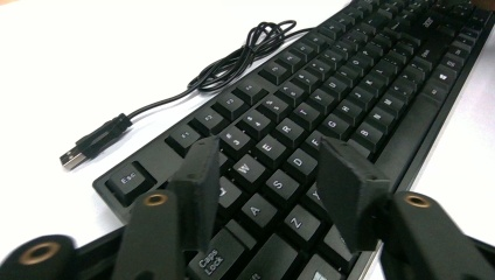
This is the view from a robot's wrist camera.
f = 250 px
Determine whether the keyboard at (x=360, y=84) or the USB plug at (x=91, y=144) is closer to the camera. USB plug
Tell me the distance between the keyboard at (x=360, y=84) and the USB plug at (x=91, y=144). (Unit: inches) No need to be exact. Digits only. 7
